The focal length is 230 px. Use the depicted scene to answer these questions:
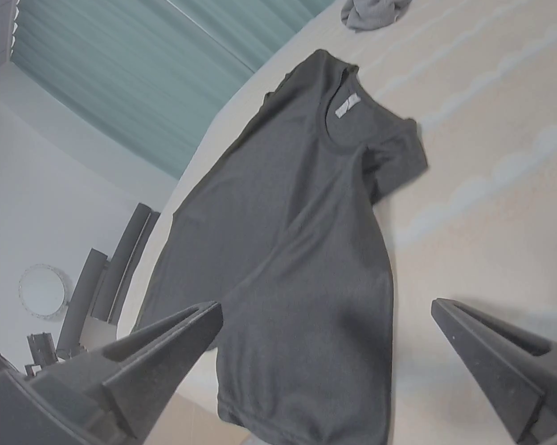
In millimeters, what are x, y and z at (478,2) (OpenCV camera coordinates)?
(217, -247, 124)

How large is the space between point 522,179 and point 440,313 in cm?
8.3

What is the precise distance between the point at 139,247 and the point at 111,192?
649mm

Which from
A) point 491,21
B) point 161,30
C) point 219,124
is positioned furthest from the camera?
point 161,30

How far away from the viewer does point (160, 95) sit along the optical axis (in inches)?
70.93

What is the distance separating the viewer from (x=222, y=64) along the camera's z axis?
4.930 ft

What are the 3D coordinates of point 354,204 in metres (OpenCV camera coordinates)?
(0.054, -0.013, 0.158)

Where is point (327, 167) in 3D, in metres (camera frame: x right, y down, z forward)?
(0.045, -0.050, 0.207)

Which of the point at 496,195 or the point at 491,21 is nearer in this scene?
the point at 496,195

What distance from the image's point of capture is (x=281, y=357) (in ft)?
0.48

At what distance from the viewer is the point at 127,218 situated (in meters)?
2.26

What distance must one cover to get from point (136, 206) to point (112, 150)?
0.69 meters

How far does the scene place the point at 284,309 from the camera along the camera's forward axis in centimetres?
16.8

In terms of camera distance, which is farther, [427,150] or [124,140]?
[124,140]

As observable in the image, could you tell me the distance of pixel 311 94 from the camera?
312 mm

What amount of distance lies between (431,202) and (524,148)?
0.07 m

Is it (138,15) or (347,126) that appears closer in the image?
(347,126)

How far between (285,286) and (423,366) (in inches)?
4.41

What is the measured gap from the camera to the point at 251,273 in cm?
22.4

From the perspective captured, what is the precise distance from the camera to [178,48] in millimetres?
1418

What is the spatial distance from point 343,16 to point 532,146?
522 millimetres

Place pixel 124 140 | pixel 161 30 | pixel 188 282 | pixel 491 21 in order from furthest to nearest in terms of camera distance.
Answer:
pixel 124 140, pixel 161 30, pixel 188 282, pixel 491 21

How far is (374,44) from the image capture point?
259 millimetres
